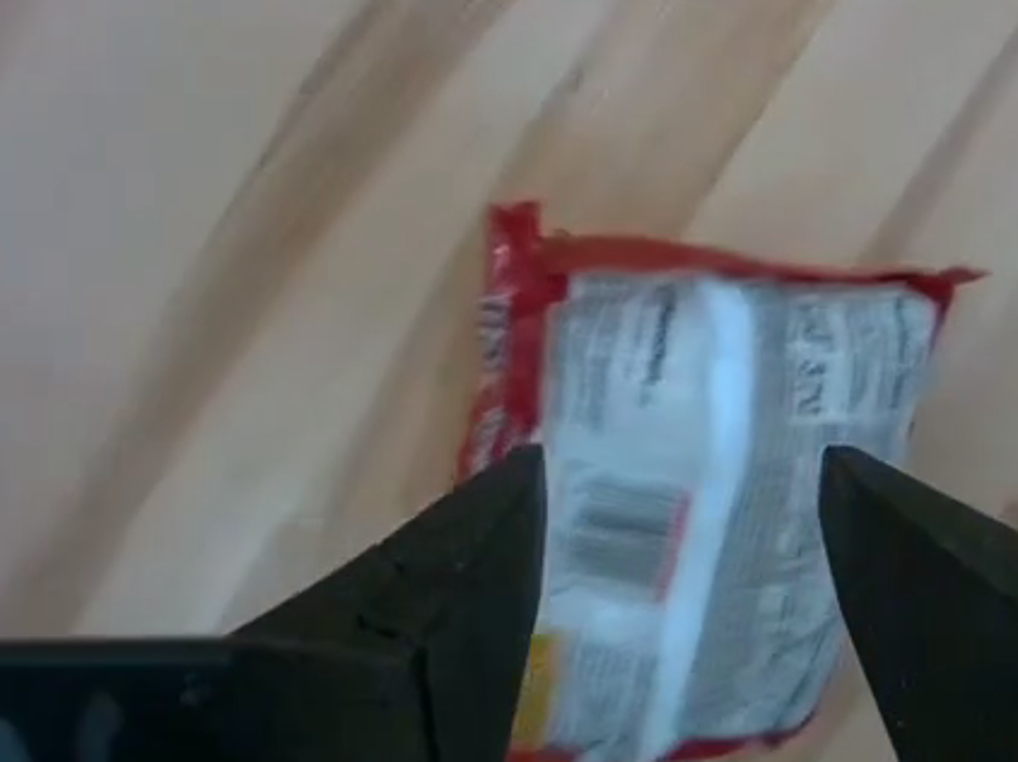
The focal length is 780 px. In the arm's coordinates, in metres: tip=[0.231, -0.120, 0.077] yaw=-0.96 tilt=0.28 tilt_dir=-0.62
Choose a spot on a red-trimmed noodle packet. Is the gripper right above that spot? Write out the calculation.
Red-trimmed noodle packet: at (691, 360)
Going straight down, the gripper lands at: (592, 365)
Offset right in the image ≈ 0.020 m
Offset up in the image ≈ 0.001 m
Image right, in the arm's axes = (cos(yaw), sin(yaw)) = (cos(-0.96), sin(-0.96)) = (0.574, -0.819)
Image up, in the arm's axes = (-sin(yaw), cos(yaw)) = (0.819, 0.574)
Move = offset right × image right + offset up × image up = 0.020 × (0.574, -0.819) + 0.001 × (0.819, 0.574) = (0.012, -0.016) m
New position = tip + move = (0.231, -0.120) + (0.012, -0.016) = (0.243, -0.136) m
Length of the move = √(0.012² + (-0.016)²) = 0.02000 m
Lined up (within 0.02 m)? 0.02000 ≥ 0.02, so no
